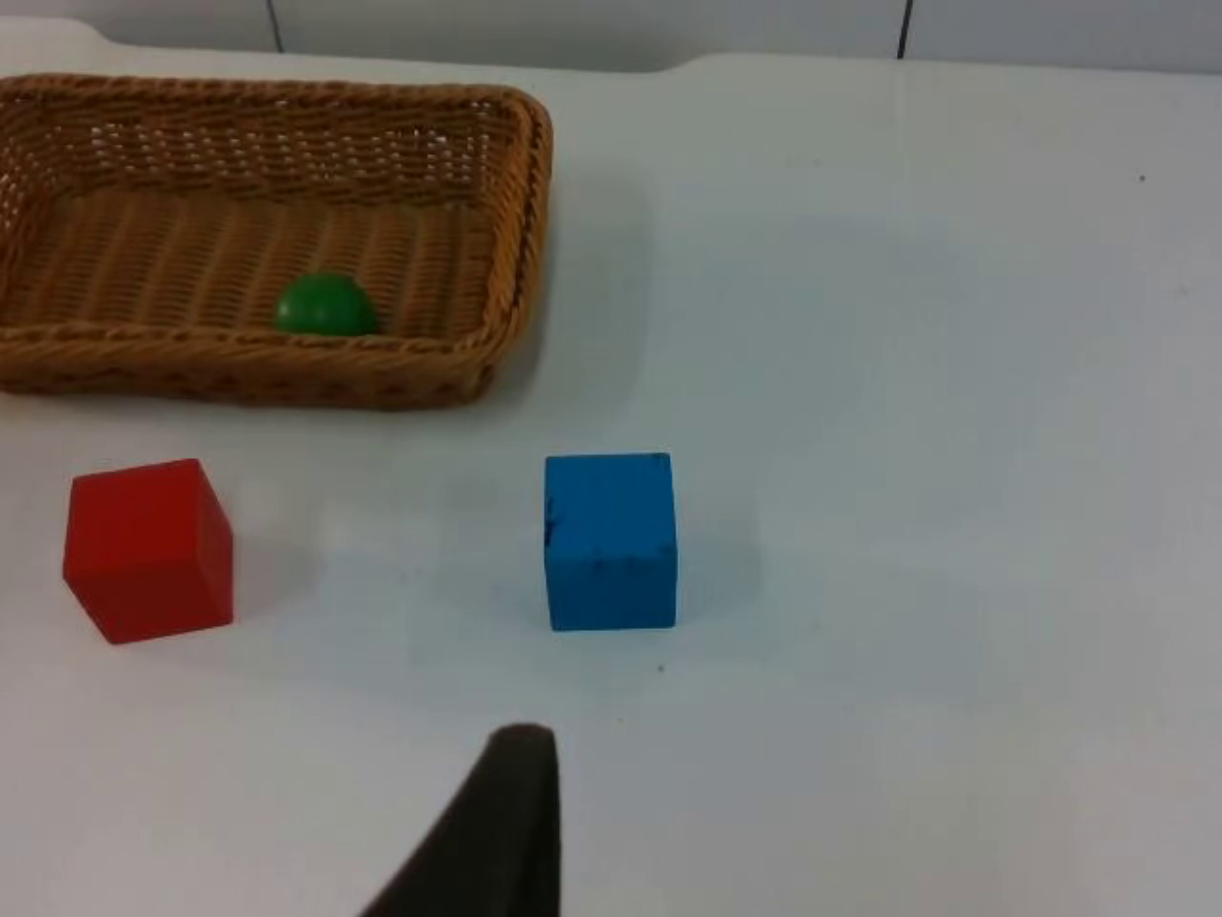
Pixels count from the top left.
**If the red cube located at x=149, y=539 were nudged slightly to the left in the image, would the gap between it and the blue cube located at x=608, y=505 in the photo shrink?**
no

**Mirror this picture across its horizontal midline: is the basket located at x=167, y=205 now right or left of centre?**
left

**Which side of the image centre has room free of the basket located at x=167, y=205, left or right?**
right

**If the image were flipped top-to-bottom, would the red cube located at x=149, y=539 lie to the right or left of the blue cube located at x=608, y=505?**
left

